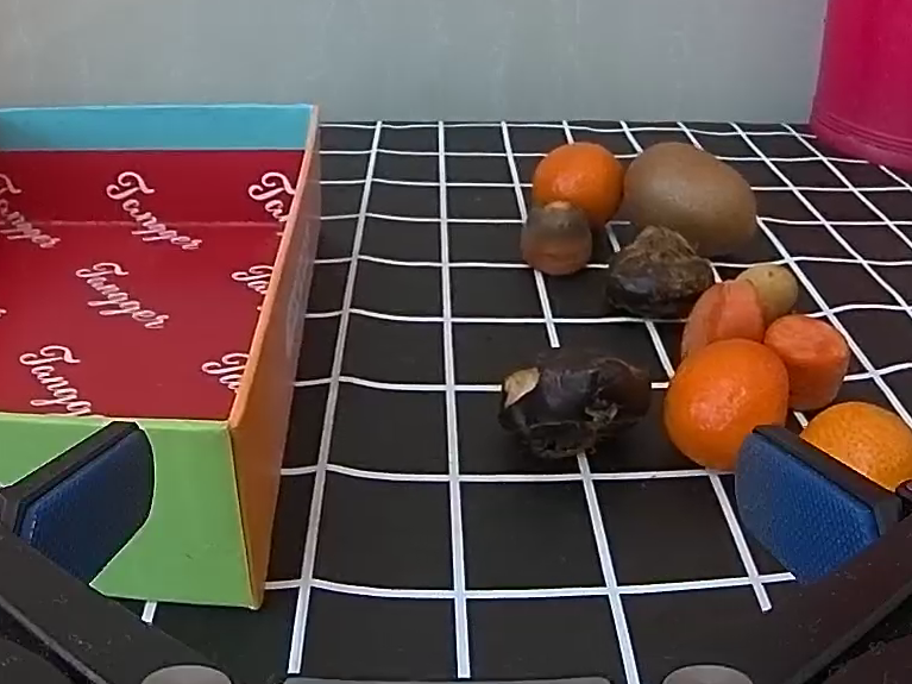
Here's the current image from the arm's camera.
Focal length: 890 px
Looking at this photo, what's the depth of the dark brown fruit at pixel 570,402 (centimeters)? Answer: Roughly 24.6 centimeters from the viewpoint.
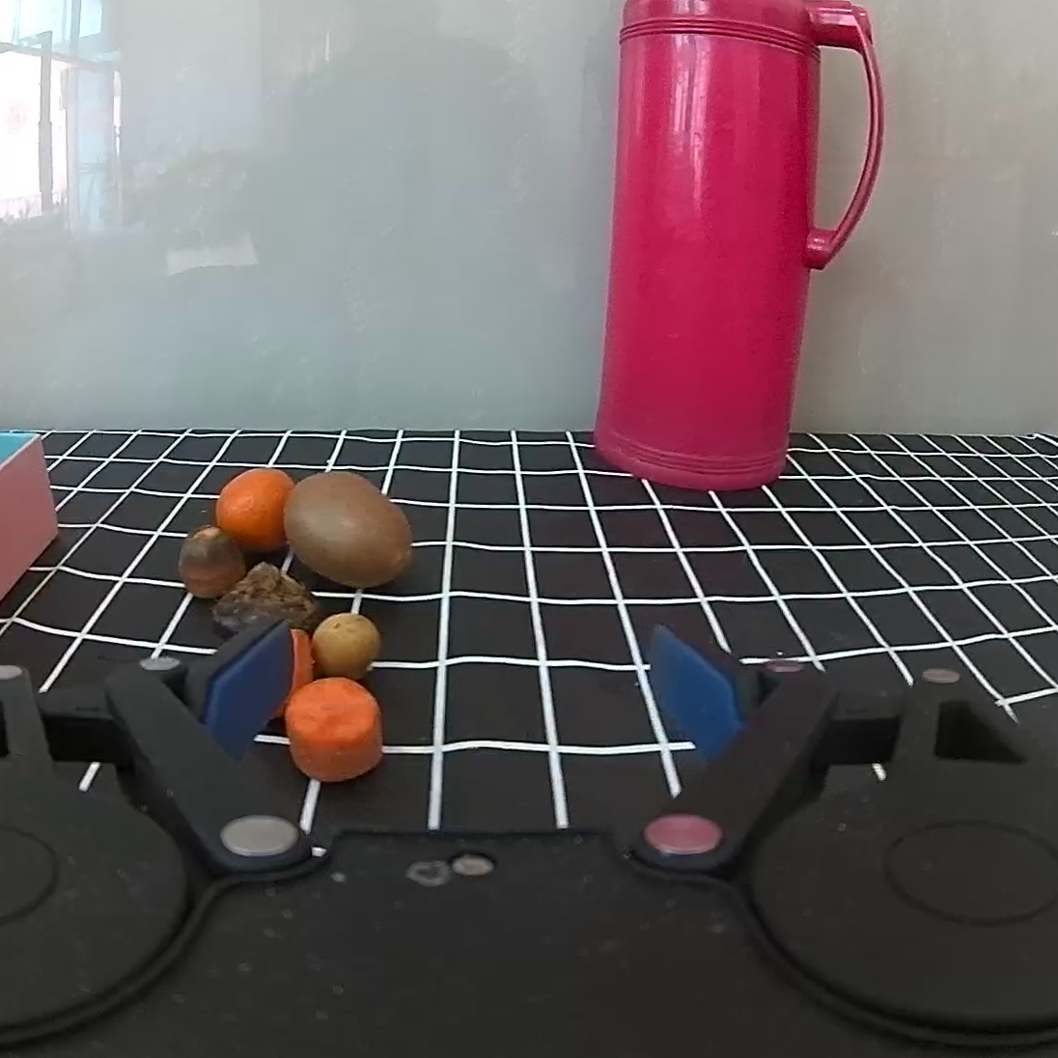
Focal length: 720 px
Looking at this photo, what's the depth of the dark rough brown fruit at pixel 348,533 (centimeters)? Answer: Roughly 30.2 centimeters from the viewpoint.
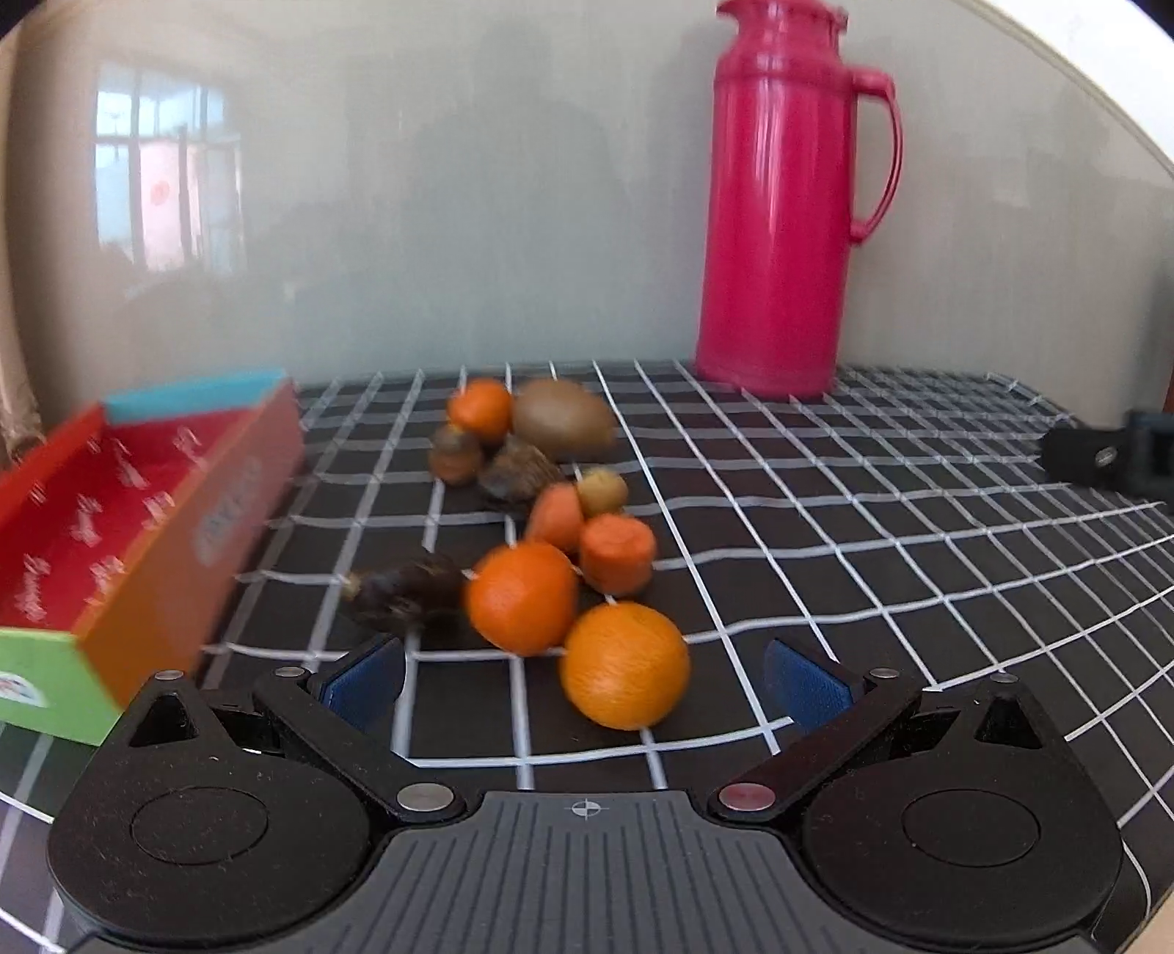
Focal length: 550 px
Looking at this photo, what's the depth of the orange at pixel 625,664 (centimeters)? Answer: Roughly 15.2 centimeters from the viewpoint.
